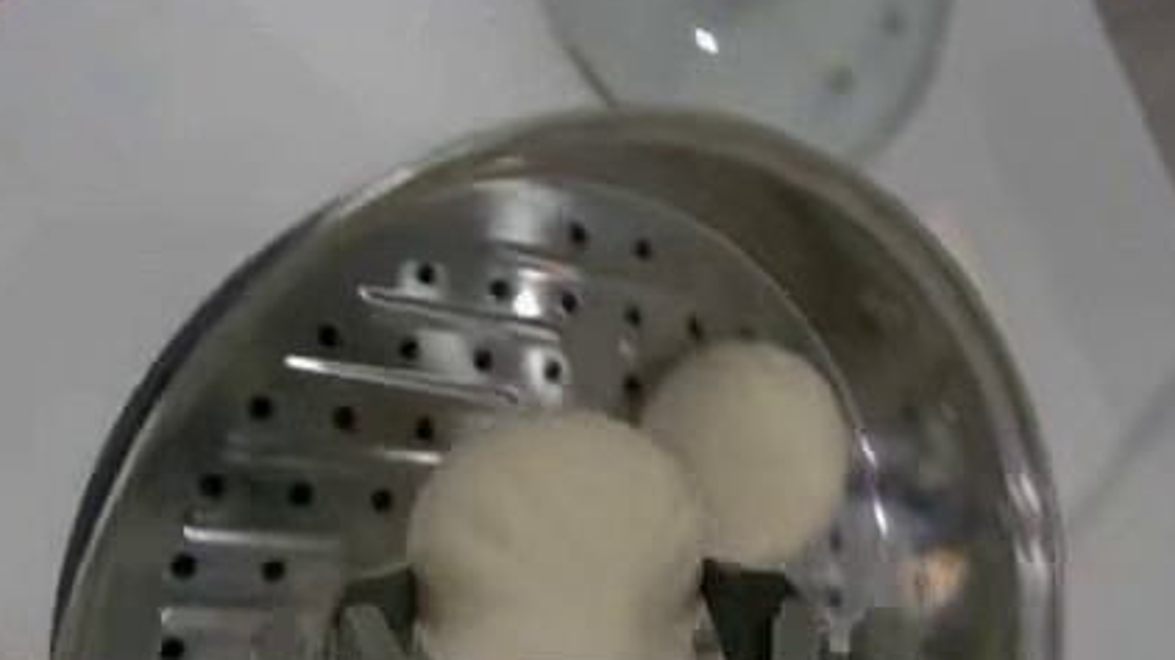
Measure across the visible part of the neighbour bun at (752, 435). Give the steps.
True span ≈ 7.1 cm
Edges: (703, 345), (810, 541)
Apparent span = √((810 − 703)² + (541 − 345)²) = 223 px
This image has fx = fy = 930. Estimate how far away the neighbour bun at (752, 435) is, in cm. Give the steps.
Distance = focal length × true span / apparent span = 930 × 7.1 / 223 = 29.6 cm
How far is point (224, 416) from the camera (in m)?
0.253
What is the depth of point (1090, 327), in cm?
59.5
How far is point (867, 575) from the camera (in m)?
0.342
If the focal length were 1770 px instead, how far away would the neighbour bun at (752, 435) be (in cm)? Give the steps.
Distance = focal length × true span / apparent span = 1770 × 7.1 / 223 = 56.4 cm
